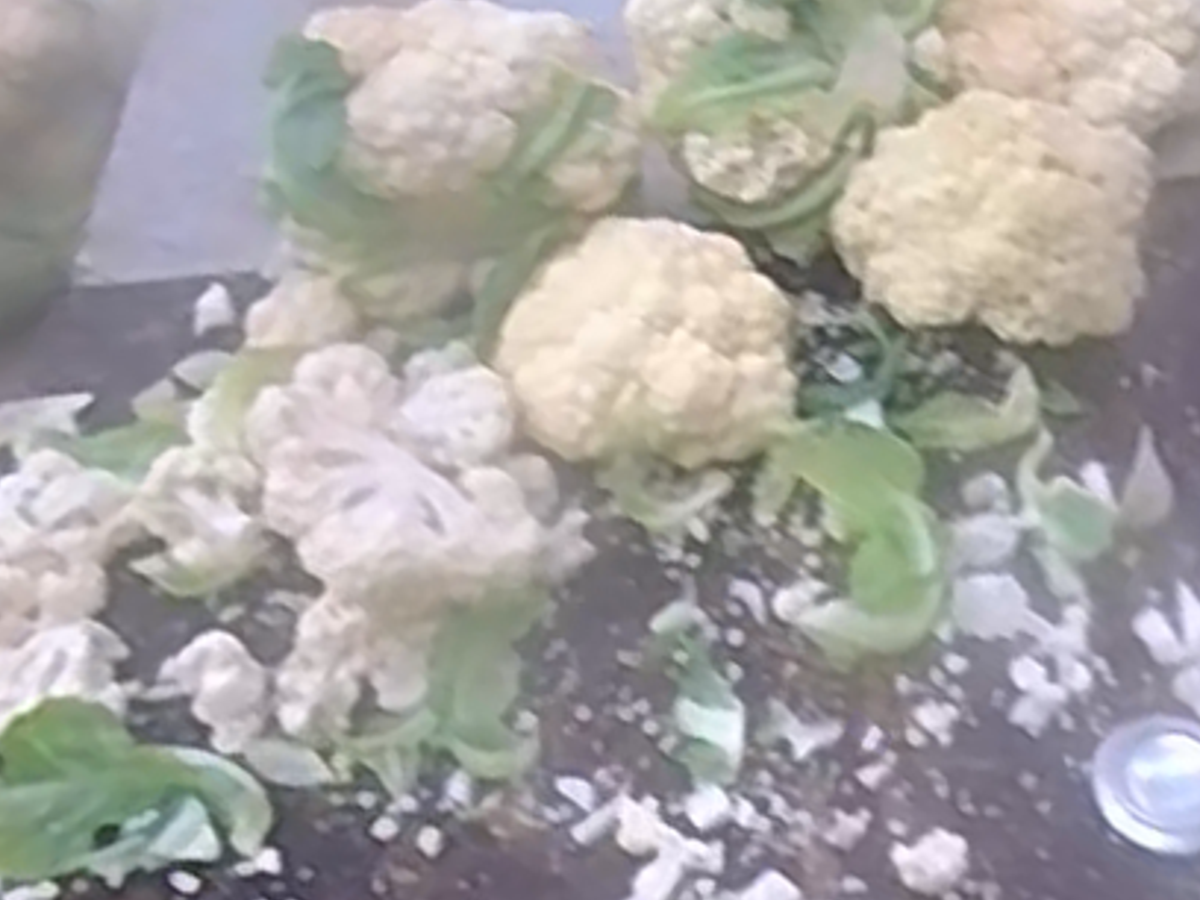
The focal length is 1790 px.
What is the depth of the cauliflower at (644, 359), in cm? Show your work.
Endpoints: (494, 347), (791, 345)
Physical size ~ 14.5 cm
Apparent size = sqrt((791 - 494)**2 + (347 - 345)**2) = 297 px
Distance = focal length * physical size / apparent size = 1790 * 14.5 / 297 = 87.4 cm
